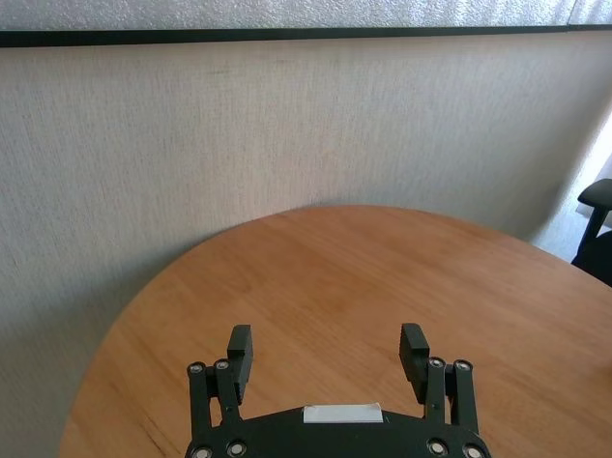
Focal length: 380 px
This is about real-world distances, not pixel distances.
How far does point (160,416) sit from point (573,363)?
38.1 cm
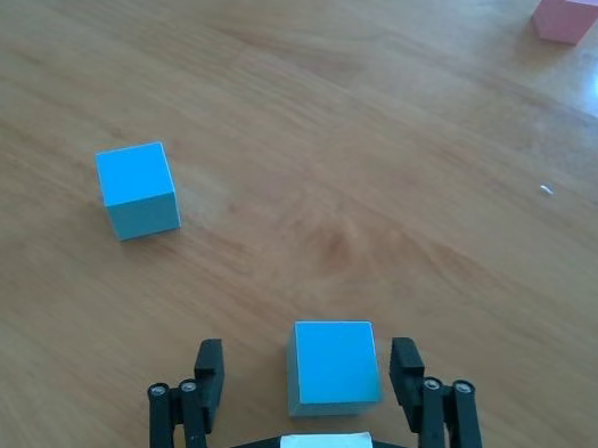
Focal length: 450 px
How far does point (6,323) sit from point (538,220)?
26.8 cm
